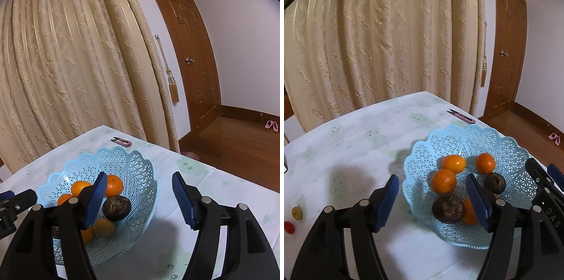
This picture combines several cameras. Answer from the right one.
Prompt: how far away is the dark wrinkled fruit at x=448, y=208 from the spot at pixel x=427, y=249
Response: 73 millimeters

Prompt: depth of the light blue lattice basket at x=468, y=134
Response: 250 millimeters

Prompt: Estimate the distance from the camera to the dark wrinkled fruit at x=448, y=208.
Response: 140 millimeters

Prompt: What's the camera's distance to the spot at pixel x=475, y=149?
Response: 248 millimeters

